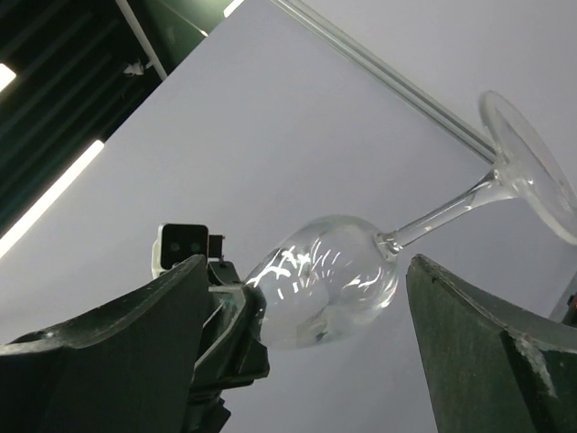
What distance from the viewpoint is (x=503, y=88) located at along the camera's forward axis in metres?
0.688

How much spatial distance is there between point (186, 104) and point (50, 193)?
7.038 ft

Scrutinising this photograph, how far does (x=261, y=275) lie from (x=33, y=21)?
2.072 meters

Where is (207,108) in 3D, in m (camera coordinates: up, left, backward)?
(0.234, 0.175, -0.869)

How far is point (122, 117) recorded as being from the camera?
104.76 inches

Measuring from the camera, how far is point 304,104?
870 mm

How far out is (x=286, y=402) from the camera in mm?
772

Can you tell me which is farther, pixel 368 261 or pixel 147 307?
pixel 368 261

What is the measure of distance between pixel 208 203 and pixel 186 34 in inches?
62.01

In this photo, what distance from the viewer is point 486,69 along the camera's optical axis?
67.9cm

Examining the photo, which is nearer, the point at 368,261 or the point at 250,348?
the point at 368,261

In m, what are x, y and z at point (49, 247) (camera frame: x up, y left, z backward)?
(-0.063, 0.482, -0.825)

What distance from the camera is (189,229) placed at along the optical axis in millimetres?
365

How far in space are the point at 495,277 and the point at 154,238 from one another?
2.349ft

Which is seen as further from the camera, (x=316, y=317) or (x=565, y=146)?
(x=565, y=146)

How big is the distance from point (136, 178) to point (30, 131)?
1701mm

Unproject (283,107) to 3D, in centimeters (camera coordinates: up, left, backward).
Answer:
(23.8, 1.0, -86.9)

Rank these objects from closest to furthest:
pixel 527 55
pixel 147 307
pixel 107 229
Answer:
pixel 147 307, pixel 527 55, pixel 107 229

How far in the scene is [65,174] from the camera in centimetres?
257.9

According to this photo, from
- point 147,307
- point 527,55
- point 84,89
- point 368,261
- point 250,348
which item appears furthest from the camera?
point 84,89

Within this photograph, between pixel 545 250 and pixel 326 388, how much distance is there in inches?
21.68

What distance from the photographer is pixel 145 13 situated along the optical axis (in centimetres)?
205.6

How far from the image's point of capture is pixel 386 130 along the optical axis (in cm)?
85.9
